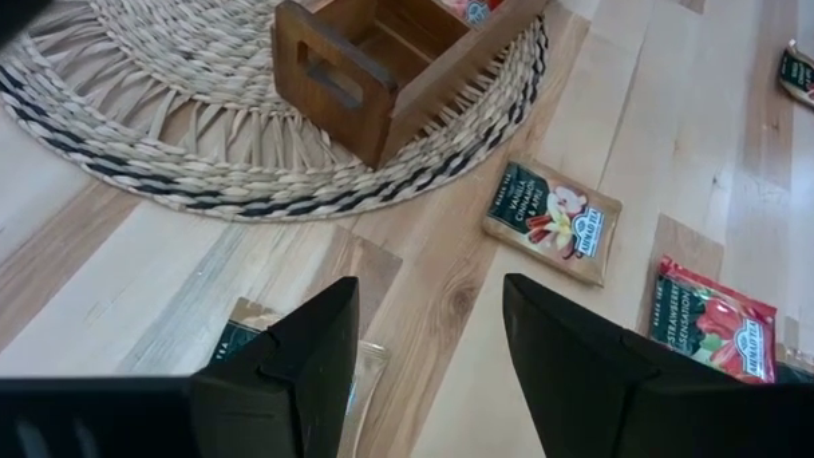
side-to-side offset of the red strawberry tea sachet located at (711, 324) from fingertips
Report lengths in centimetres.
16.9cm to the right
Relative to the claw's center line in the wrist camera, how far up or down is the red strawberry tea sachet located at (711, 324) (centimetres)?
8.3cm down
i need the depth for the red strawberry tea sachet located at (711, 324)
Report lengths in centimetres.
About 24.4cm
